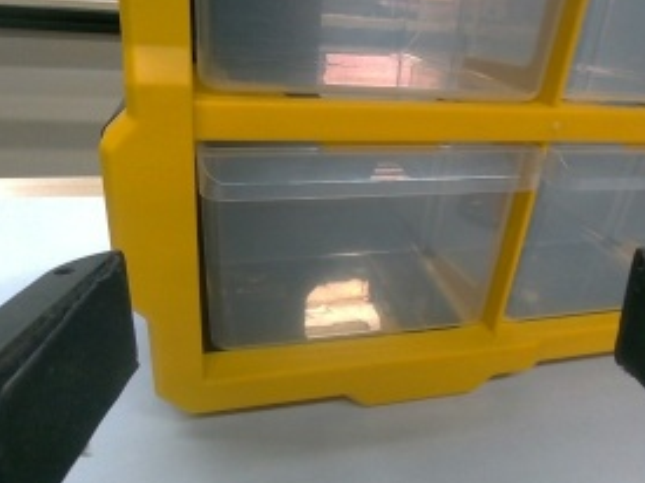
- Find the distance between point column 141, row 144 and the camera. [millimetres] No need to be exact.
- roughly 135 mm
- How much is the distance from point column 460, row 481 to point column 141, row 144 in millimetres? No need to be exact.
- roughly 152 mm
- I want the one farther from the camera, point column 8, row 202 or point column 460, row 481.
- point column 8, row 202
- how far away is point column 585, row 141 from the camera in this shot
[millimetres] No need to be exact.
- roughly 179 mm
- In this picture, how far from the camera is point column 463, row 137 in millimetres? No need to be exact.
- roughly 166 mm
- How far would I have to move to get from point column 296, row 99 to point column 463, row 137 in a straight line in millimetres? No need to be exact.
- roughly 56 mm
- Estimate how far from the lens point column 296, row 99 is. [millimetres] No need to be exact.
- roughly 152 mm
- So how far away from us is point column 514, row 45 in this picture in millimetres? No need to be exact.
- roughly 165 mm
